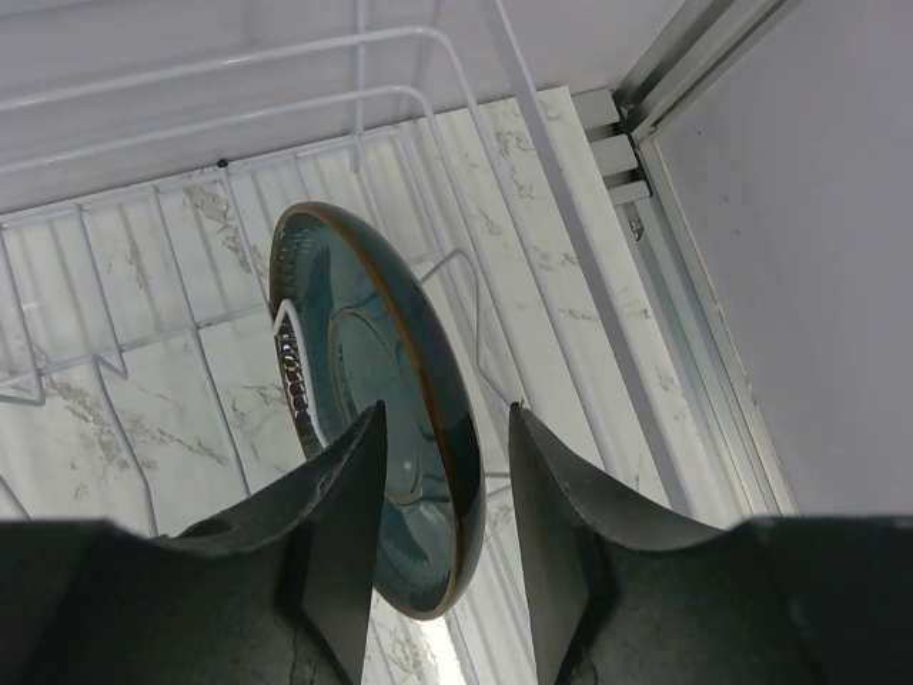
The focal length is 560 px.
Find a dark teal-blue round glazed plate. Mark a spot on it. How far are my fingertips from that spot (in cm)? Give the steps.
Where the fingertips would meet: pixel (446, 421), depth ≈ 14.9 cm
Dark teal-blue round glazed plate: pixel (375, 338), depth ≈ 17.5 cm
Ahead = object depth − fingertip depth = 17.5 − 14.9 = 2.6 cm
Right of the fingertips ≈ -2.2 cm
Down from the fingertips ≈ -2.2 cm
Distance = √(ahead² + right² + down²) = √(2.6² + (-2.2)² + (-2.2)²) = 4.1 cm
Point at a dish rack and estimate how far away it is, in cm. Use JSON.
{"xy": [137, 321], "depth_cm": 24.4}
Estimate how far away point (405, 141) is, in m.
0.278
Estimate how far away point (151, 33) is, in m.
0.173
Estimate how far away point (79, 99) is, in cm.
18.6
